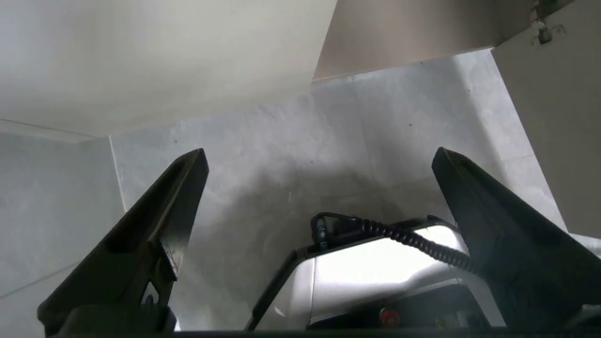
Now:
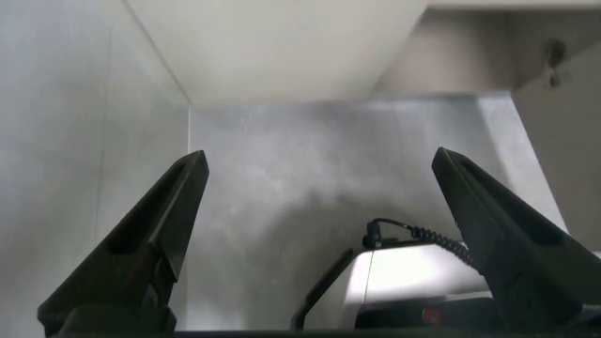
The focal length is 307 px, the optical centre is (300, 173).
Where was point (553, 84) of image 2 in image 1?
[543, 42]
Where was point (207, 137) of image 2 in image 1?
[134, 157]
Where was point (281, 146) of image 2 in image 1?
[222, 154]
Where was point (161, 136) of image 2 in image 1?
[57, 192]
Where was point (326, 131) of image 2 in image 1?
[273, 127]
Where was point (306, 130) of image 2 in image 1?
[249, 129]
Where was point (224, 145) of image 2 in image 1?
[156, 163]
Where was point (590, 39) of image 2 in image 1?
out of view
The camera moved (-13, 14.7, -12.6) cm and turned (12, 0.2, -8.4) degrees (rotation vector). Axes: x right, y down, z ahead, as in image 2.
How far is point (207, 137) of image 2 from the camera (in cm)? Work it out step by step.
Same point in image 1: (134, 157)
Lens distortion: small
Without the rotation = (134, 157) rotated by (-12, -0.2, 8.4) degrees = (132, 197)
Disparity in x = 132 - 207 = -75 px
Pixels from centre = 132 - 300 = -168 px
Depth = (focal length * move right - pixels from centre * move ahead) / disparity = (307 * (-13) - (-168) * (-12.6)) / (-75) = (-3991 - 2116.8) / (-75) = -6107.8 / (-75) = 81.4 cm
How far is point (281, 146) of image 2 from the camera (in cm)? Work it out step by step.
Same point in image 1: (222, 154)
Lens distortion: small
Without the rotation = (222, 154) rotated by (-12, -0.2, 8.4) degrees = (219, 207)
Disparity in x = 219 - 281 = -62 px
Pixels from centre = 219 - 300 = -81 px
Depth = (focal length * move right - pixels from centre * move ahead) / disparity = (307 * (-13) - (-81) * (-12.6)) / (-62) = (-3991 - 1020.6) / (-62) = -5011.6 / (-62) = 80.8 cm
